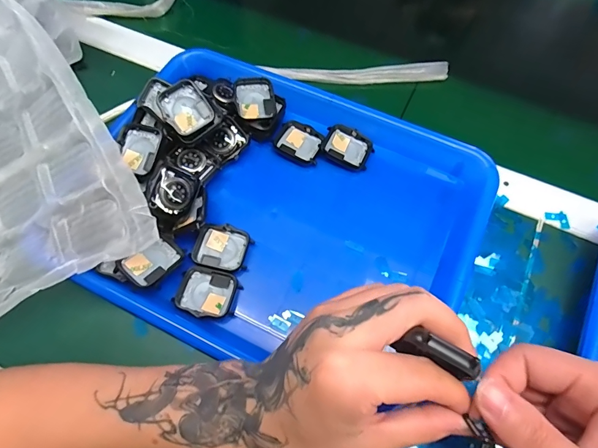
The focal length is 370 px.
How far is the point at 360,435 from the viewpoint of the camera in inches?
7.05

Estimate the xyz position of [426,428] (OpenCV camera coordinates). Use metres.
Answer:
(0.064, 0.102, 0.183)

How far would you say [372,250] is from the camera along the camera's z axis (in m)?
0.32

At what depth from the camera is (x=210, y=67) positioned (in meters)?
0.39

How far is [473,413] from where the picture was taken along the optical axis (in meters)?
0.18

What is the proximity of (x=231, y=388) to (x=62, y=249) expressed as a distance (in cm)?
17.2

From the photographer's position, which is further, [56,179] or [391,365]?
[56,179]

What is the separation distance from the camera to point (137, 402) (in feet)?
0.70

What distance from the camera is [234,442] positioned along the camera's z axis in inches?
7.71

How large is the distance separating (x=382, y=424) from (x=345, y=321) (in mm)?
55

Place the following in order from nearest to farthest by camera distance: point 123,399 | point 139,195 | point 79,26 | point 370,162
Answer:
point 123,399 < point 139,195 < point 370,162 < point 79,26

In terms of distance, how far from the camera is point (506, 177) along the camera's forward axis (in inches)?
13.55

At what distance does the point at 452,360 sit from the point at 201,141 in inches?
10.38

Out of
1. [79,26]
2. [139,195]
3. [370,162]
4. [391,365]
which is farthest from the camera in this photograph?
[79,26]

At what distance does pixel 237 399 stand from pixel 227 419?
1.1cm

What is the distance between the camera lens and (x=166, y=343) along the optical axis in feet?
0.97

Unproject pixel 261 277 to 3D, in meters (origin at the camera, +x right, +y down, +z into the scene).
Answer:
(-0.031, 0.045, 0.312)

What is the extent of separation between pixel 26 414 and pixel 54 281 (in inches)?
3.40

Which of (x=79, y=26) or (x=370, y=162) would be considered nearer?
(x=370, y=162)

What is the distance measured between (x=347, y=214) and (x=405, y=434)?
186 mm

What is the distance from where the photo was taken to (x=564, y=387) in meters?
0.17

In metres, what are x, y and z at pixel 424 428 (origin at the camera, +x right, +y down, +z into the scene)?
(0.063, 0.102, 0.183)

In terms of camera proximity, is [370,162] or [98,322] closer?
[98,322]
